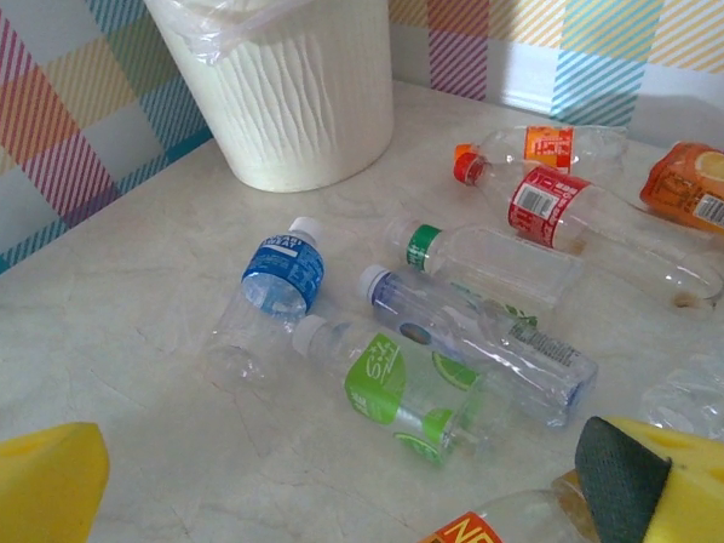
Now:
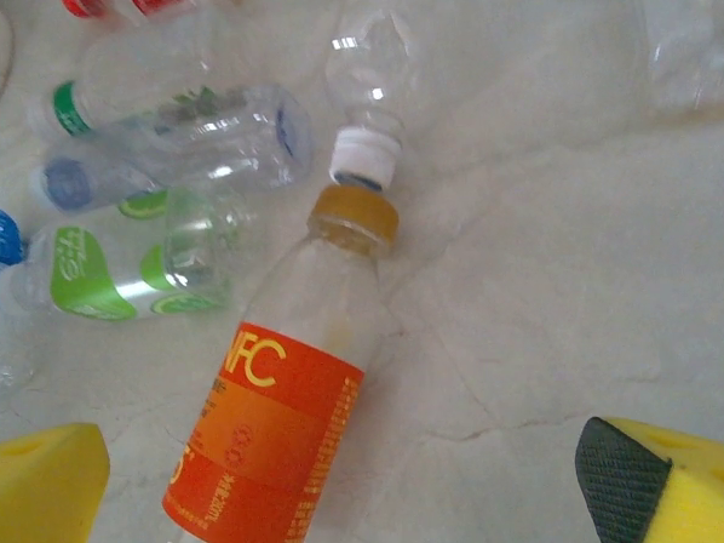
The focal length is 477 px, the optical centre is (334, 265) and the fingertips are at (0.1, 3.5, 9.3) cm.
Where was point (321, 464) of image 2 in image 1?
out of view
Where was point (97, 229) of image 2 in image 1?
[410, 359]
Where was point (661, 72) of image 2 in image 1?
out of view
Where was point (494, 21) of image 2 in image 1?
out of view
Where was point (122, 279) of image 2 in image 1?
[407, 408]
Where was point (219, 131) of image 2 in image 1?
[534, 364]
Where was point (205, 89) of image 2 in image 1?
[534, 318]
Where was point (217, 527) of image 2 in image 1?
out of view
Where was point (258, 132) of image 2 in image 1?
[559, 386]
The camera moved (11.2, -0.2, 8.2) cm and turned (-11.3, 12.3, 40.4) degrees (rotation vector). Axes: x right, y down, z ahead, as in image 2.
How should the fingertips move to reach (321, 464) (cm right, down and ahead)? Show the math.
Match in image 1: out of view, so can't triangulate
Depth ≈ 18.0 cm
Right of the camera = (x - centre x) × depth / focal length = (321 - 334) × 18.0 / 477 = -0.5 cm
Down from the camera = (y - centre y) × depth / focal length = (464 - 265) × 18.0 / 477 = 7.5 cm
Offset = (right, down, depth) - fingertips = (-0.5, 7.5, 18.0) - (0.1, 3.5, 9.3) = (-0.6, 4.0, 8.7) cm
Between the fingers? no
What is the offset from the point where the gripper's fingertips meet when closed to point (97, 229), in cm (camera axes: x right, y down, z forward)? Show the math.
Match in image 1: (410, 359)
Lens distortion: small
With the camera's turn undone = (410, 359) rotated by (11.3, -12.3, -40.4) degrees = (324, 235)
Shift in x = 324 - 97 = 227 px
Pixels from centre = 324 - 334 = -10 px
Depth = (focal length × move right - pixels from centre × move ahead) / shift = (477 × 11.2 - (-10) × 8.2) / 227 = (5342.4 - (-82)) / 227 = 5424.4 / 227 = 23.9 cm
Right of the camera = (x - centre x) × depth / focal length = (97 - 334) × 23.9 / 477 = -11.9 cm
Down from the camera = (y - centre y) × depth / focal length = (229 - 265) × 23.9 / 477 = -1.8 cm
Offset = (right, down, depth) - fingertips = (-11.9, -1.8, 23.9) - (0.1, 3.5, 9.3) = (-12.0, -5.3, 14.6) cm
Between the fingers? no
